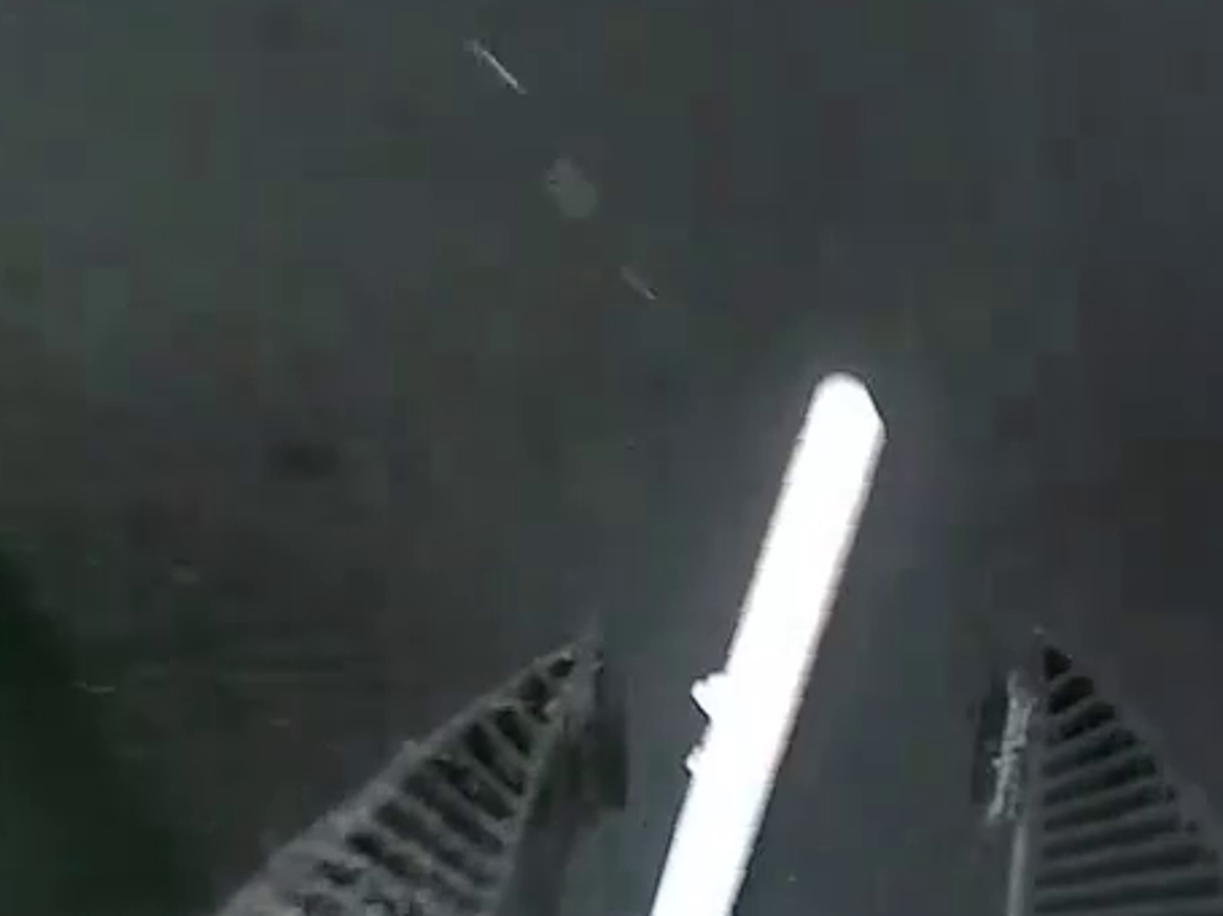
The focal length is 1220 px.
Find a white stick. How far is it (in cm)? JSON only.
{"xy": [831, 470], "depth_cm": 24.0}
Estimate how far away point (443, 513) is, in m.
0.25
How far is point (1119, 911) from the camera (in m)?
0.09
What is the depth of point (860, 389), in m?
0.24
